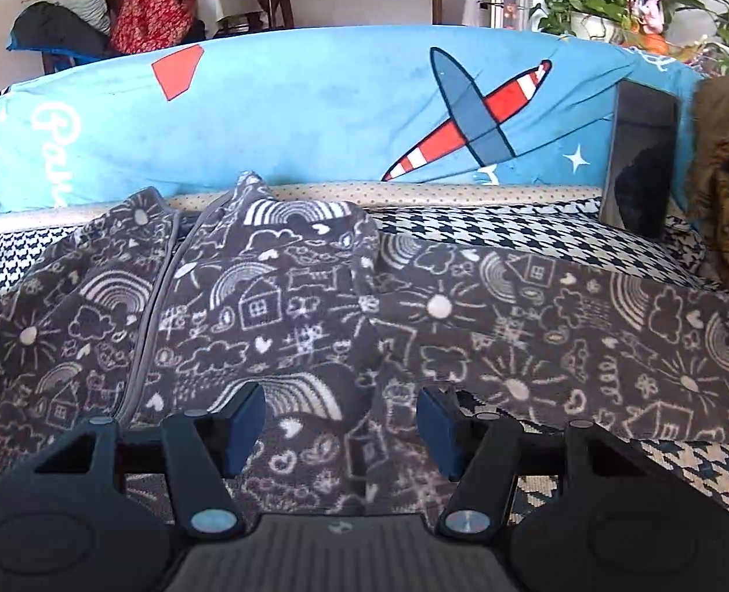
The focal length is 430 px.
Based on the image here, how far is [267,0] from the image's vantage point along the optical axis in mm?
1986

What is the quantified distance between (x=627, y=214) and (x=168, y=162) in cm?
48.8

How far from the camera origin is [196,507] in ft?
0.187

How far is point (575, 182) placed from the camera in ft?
1.360

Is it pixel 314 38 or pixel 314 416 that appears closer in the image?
pixel 314 416

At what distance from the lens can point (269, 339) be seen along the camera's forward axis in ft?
0.878

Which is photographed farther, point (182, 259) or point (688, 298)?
point (182, 259)

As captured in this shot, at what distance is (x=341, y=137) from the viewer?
0.404 m

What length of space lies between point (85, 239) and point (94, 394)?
170mm

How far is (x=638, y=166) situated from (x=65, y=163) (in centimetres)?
64.6

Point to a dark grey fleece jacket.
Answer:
(244, 308)

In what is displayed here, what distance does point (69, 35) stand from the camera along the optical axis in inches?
54.19

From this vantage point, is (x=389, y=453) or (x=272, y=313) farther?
(x=272, y=313)

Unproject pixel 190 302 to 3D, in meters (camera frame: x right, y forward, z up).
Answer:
(-0.122, 0.287, -0.005)

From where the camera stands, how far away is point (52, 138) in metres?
0.397

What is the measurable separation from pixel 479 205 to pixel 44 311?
0.397 meters

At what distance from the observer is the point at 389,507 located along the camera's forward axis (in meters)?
0.173

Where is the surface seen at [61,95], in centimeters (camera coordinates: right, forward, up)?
(-35.7, 38.0, 24.0)
